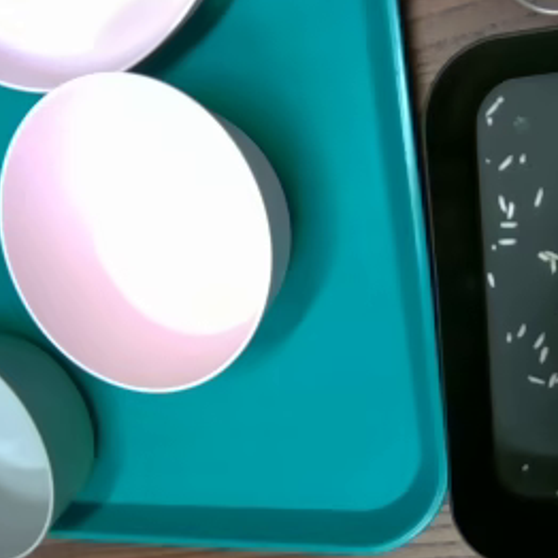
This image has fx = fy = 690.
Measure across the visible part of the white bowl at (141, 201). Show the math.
True span ≈ 11.6 cm
Edges: (9, 148), (261, 316)
Span in pixels = sqrt((261 - 9)^2 + (316 - 148)^2) = 303 px
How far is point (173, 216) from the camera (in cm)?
29.6
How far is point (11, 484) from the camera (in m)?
0.38
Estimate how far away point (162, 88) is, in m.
0.24
